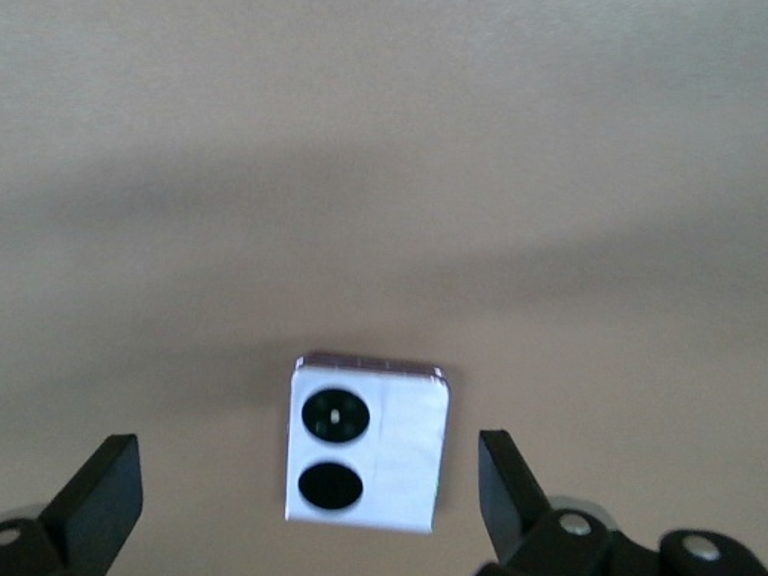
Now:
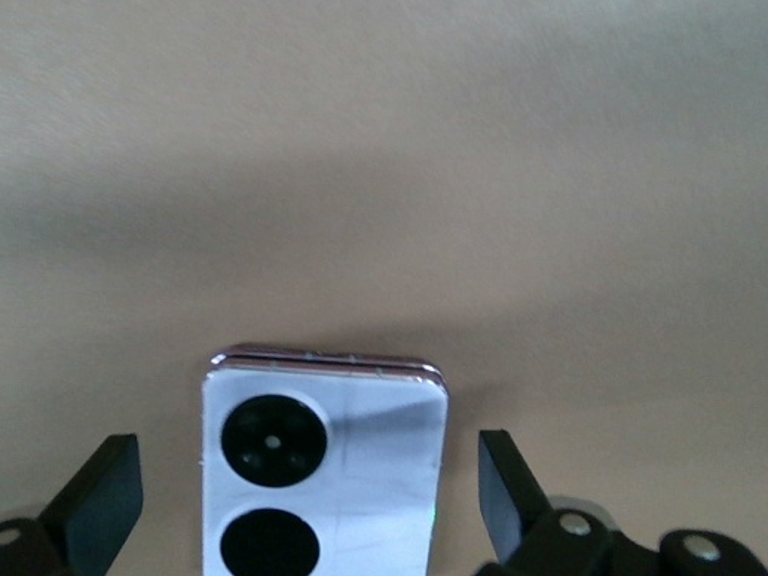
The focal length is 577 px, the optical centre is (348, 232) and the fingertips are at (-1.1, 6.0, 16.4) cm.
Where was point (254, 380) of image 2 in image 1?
[324, 378]
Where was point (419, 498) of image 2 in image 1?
[429, 458]
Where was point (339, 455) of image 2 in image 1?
[377, 427]
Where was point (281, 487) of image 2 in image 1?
[339, 447]
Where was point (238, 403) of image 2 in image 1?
[313, 392]
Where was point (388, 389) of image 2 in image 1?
[410, 386]
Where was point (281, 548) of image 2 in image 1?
[339, 487]
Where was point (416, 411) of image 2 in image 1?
[429, 401]
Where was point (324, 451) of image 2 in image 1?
[367, 424]
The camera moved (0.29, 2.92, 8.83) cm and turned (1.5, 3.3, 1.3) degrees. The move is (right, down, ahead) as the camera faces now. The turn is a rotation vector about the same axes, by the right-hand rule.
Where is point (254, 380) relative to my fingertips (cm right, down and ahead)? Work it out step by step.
In image 1: (324, 378)
Lens distortion: small
Without the rotation = (324, 378) rotated by (-1.5, -3.3, -1.3) degrees = (294, 396)
Parallax in x = 294 - 254 = 40 px
Pixels from centre = 294 - 348 = -54 px
Depth = (focal length × move right - pixels from centre × move ahead) / parallax = (577 × 0.29 - (-54) × 8.83) / 40 = (167.33 - (-476.82)) / 40 = 644.15 / 40 = 16.1 cm
Right of the camera = (x - centre x) × depth / focal length = (254 - 348) × 16.1 / 577 = -2.6 cm
Down from the camera = (y - centre y) × depth / focal length = (380 - 232) × 16.1 / 577 = 4.1 cm
From the fingertips = (right, down, depth) - fingertips = (-2.6, 4.1, 16.1) - (-1.1, 6.0, 16.4) = (-1.5, -1.9, -0.3) cm
Would closing now pinch that exact spot? no
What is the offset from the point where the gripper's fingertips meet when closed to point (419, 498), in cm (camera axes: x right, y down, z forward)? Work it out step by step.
In image 1: (429, 458)
Lens distortion: small
Without the rotation = (429, 458) rotated by (-1.5, -3.3, -1.3) degrees = (401, 472)
Parallax in y = 472 - 498 = -26 px
Pixels from centre = 472 - 232 = 240 px
Depth = (focal length × move down - pixels from centre × move ahead) / parallax = (577 × 2.92 - 240 × 8.83) / (-26) = (1684.84 - 2119.2) / (-26) = -434.36 / (-26) = 16.7 cm
Right of the camera = (x - centre x) × depth / focal length = (419 - 348) × 16.7 / 577 = 2.1 cm
Down from the camera = (y - centre y) × depth / focal length = (498 - 232) × 16.7 / 577 = 7.7 cm
From the fingertips = (right, down, depth) - fingertips = (2.1, 7.7, 16.7) - (-1.1, 6.0, 16.4) = (3.2, 1.7, 0.3) cm
Would closing now pinch that exact spot? no
